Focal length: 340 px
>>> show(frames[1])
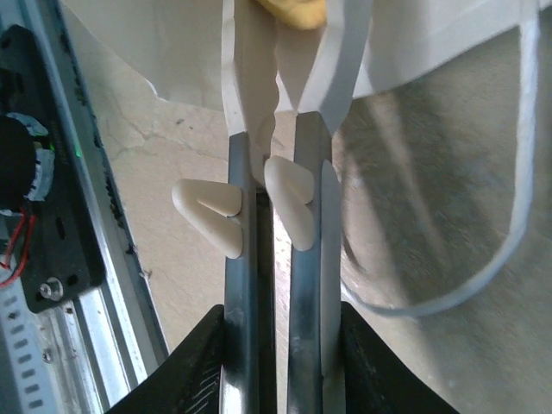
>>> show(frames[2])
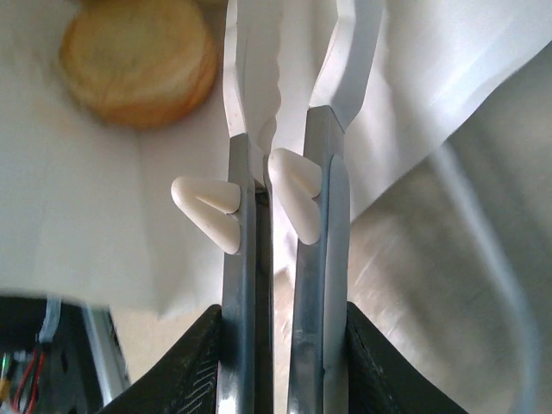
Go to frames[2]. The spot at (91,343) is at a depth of 24.1 centimeters.
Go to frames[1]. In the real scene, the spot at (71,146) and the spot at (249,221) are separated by 19.6 centimeters, point to point.
